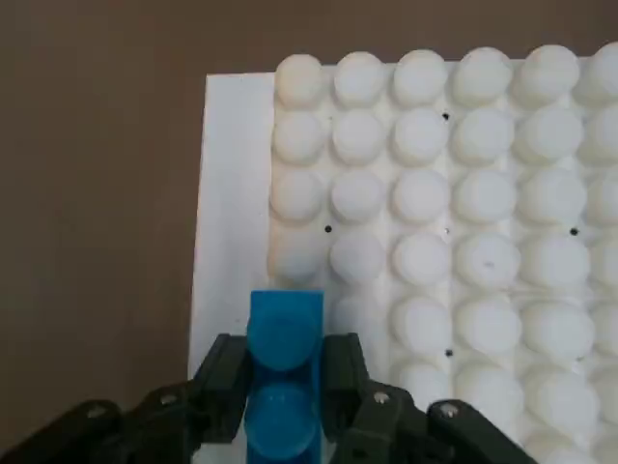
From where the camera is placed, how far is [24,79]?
248mm

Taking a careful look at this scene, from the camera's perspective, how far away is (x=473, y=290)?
18.1 centimetres

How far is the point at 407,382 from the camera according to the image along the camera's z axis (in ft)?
0.571

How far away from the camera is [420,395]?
17.2cm

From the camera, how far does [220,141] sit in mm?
222

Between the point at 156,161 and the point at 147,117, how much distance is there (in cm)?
3.1

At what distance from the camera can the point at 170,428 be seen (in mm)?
92

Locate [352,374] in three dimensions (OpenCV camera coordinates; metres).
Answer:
(0.013, 0.043, 0.117)

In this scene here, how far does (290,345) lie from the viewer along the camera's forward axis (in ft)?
0.424

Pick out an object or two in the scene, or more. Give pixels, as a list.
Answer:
- blue block (284, 372)

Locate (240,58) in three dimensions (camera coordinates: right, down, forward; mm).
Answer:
(-45, -111, 233)

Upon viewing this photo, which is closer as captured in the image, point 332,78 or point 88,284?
point 332,78

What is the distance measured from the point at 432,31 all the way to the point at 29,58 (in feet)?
0.869

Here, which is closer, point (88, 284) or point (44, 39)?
point (88, 284)

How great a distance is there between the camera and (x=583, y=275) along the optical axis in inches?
6.80

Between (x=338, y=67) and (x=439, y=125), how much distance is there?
0.060m

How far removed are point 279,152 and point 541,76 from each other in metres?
0.135
